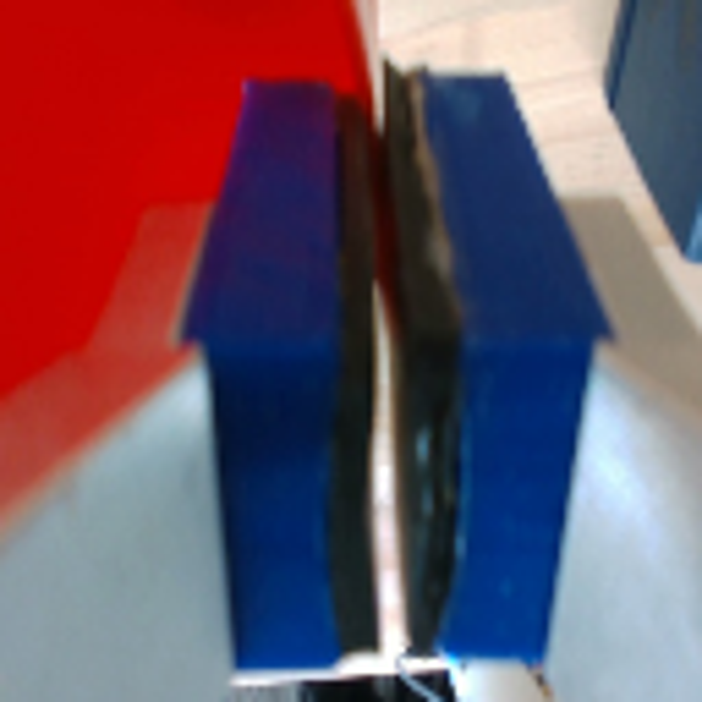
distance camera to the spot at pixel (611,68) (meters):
0.450
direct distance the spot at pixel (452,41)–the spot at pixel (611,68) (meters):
0.105
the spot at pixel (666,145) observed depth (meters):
0.369
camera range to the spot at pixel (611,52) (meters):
0.453
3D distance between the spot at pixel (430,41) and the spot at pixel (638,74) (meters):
0.132
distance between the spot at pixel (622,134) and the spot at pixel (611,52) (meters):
0.051
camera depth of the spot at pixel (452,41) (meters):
0.457
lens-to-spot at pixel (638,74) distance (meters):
0.409
